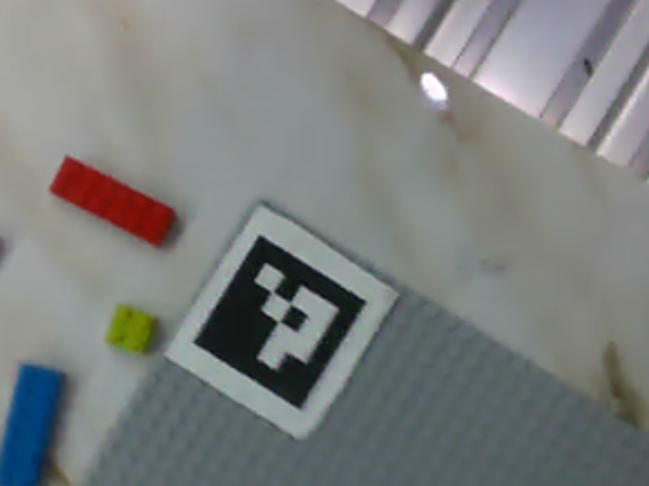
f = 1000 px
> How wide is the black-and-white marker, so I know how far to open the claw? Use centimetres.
The estimated width of the black-and-white marker is 6.6 cm.
